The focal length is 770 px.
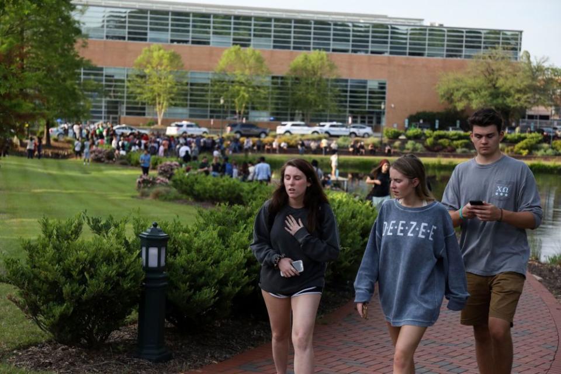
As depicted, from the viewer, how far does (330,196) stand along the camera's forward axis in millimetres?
13773

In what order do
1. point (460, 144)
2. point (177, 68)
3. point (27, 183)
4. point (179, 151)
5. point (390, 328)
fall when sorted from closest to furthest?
point (390, 328)
point (27, 183)
point (179, 151)
point (460, 144)
point (177, 68)

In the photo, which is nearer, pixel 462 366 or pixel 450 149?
pixel 462 366

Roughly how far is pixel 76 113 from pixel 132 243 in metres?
38.1

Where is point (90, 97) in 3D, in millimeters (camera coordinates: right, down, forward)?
(-16840, -7914, 68500)

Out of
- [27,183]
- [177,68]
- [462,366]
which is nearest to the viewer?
[462,366]

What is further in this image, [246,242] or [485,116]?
[246,242]

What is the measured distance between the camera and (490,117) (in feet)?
17.5

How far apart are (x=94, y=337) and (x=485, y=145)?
3.46 meters

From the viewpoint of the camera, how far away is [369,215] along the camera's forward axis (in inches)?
456

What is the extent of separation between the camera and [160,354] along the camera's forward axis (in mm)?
6293

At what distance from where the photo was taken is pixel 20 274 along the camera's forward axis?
6.08 meters

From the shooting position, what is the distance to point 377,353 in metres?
7.14

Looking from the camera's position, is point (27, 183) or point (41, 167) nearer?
point (27, 183)

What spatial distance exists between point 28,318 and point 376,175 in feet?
34.5

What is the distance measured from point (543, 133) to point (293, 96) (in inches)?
980

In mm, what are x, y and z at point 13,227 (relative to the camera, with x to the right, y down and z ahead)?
(-5142, 770, 14836)

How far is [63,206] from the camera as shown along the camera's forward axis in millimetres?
19797

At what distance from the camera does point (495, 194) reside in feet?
17.4

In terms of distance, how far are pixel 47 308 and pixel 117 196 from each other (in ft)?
59.9

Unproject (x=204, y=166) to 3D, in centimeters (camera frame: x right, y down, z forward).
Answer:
(-307, -81, 3105)

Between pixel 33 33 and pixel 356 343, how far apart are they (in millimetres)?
29082

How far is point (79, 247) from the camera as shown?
6.38 m
